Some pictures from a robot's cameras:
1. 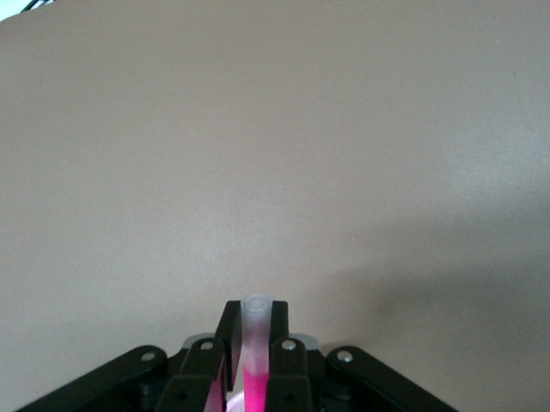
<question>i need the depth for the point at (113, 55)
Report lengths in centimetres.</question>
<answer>The depth of the point at (113, 55) is 37.1 cm.</answer>
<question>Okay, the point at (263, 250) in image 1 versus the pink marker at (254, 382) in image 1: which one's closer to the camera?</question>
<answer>The nearer to the camera, of the point at (263, 250) in image 1 and the pink marker at (254, 382) in image 1, is the pink marker at (254, 382) in image 1.</answer>
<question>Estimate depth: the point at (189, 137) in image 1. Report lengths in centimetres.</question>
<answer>The point at (189, 137) in image 1 has a depth from the camera of 34.7 cm.</answer>
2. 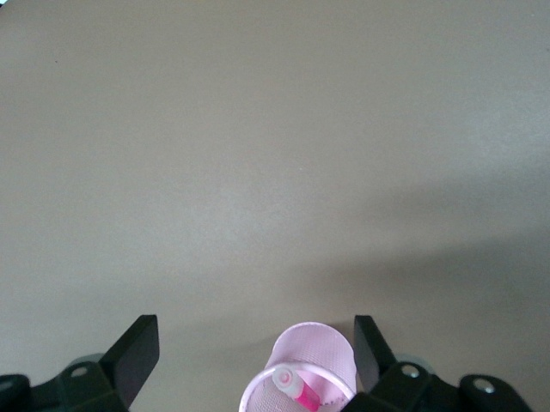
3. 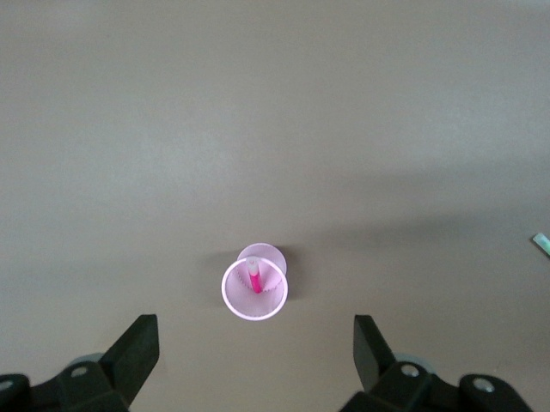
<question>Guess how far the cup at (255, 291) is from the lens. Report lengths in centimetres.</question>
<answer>The camera sees the cup at (255, 291) at a depth of 54.0 cm.</answer>
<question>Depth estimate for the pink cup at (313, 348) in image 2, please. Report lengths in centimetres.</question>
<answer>The z-distance from the camera to the pink cup at (313, 348) in image 2 is 27.8 cm.</answer>
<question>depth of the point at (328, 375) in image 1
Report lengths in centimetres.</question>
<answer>The point at (328, 375) in image 1 lies at roughly 10.9 cm from the camera.</answer>
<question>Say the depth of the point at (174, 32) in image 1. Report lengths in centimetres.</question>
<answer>From where the picture was taken, the point at (174, 32) in image 1 is about 35.9 cm away.</answer>
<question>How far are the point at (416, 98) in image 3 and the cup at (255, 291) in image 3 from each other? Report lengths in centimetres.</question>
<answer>distance from the point at (416, 98) in image 3 to the cup at (255, 291) in image 3 is roughly 39.1 cm</answer>
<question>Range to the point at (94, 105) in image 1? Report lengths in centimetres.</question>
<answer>Along the camera's viewing axis, the point at (94, 105) in image 1 is 37.1 cm out.</answer>
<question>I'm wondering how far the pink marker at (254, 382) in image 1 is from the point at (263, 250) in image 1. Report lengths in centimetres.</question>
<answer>The point at (263, 250) in image 1 and the pink marker at (254, 382) in image 1 sit about 16.9 cm from each other.</answer>
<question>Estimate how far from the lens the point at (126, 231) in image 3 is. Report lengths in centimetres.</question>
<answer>The point at (126, 231) in image 3 appears at a camera distance of 55.5 cm.</answer>
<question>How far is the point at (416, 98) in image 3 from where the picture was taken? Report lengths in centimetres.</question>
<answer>The camera is separated from the point at (416, 98) in image 3 by 50.2 cm.</answer>
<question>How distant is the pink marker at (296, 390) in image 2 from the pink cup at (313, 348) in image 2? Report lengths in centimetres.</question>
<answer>The Euclidean distance from the pink cup at (313, 348) in image 2 to the pink marker at (296, 390) in image 2 measures 3.7 cm.</answer>
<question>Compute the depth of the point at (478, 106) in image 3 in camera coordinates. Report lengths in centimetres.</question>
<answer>The point at (478, 106) in image 3 appears at a camera distance of 49.9 cm.</answer>
